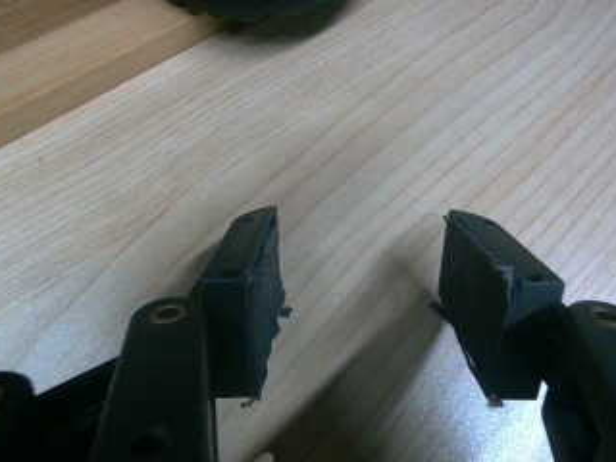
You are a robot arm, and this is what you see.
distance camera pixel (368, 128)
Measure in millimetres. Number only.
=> 132
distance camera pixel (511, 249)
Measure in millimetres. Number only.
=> 76
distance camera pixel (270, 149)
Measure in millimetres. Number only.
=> 127
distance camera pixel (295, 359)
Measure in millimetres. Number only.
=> 102
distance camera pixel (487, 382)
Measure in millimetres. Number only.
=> 77
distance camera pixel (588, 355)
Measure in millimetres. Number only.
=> 58
